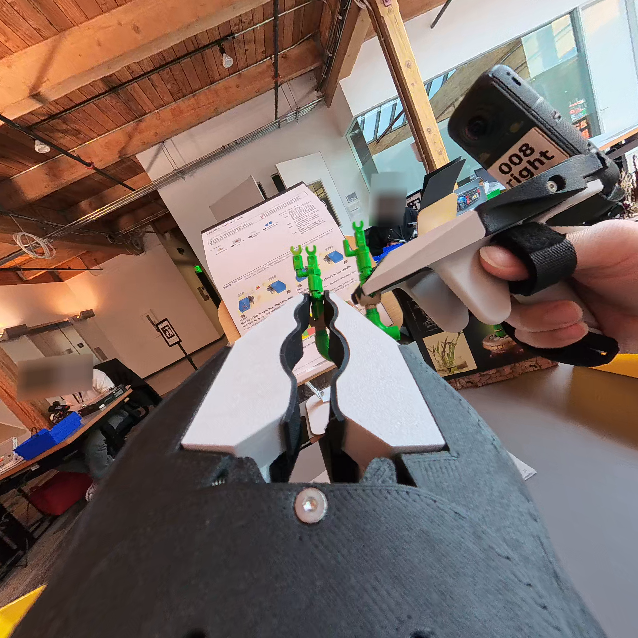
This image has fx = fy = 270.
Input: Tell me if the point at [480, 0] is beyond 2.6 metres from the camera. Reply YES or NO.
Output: YES
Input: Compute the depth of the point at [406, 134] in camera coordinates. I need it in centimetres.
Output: Estimated at 395.8 centimetres.
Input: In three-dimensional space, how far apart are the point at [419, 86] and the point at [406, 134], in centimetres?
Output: Roughly 144.4 centimetres in a straight line.
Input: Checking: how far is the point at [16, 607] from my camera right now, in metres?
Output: Close to 0.375 metres.
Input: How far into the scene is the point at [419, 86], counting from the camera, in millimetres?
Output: It's roughly 2622 millimetres from the lens.
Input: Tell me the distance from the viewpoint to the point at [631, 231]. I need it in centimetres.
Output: Depth: 12.7 centimetres.
